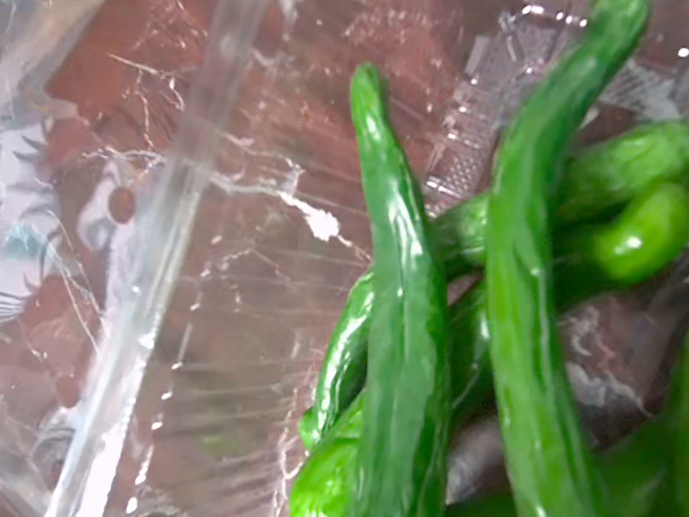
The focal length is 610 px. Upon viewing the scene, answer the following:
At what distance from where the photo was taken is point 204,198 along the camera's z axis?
0.185m

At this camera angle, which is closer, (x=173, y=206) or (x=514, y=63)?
(x=514, y=63)

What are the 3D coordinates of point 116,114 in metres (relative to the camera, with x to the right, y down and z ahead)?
(-0.075, -0.043, 0.207)

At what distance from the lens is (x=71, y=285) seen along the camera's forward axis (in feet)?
0.717

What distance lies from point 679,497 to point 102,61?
0.665 ft

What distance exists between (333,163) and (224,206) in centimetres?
3.9

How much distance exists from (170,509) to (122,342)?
5.2 cm

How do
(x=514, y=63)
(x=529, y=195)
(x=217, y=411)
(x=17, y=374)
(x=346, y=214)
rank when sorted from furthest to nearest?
(x=17, y=374) > (x=217, y=411) > (x=346, y=214) > (x=514, y=63) > (x=529, y=195)

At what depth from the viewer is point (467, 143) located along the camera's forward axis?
0.465 ft

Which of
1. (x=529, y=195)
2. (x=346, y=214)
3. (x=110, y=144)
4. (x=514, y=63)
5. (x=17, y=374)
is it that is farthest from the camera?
(x=17, y=374)

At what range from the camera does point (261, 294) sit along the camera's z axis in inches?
6.83

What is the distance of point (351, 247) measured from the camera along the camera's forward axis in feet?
0.517

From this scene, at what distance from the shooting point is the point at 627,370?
0.400 feet

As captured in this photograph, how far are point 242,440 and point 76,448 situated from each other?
0.251 ft

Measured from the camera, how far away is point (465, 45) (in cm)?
14.3

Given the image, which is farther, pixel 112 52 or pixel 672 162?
pixel 112 52

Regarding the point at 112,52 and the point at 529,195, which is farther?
the point at 112,52

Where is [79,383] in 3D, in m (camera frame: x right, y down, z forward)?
(-0.092, 0.041, 0.215)

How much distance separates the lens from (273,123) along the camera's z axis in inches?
6.78

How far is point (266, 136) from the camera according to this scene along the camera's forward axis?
0.174 m

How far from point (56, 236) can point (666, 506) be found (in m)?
0.207

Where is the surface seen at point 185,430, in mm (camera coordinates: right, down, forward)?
(-48, 49, 188)

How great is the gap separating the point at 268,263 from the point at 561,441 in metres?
0.103
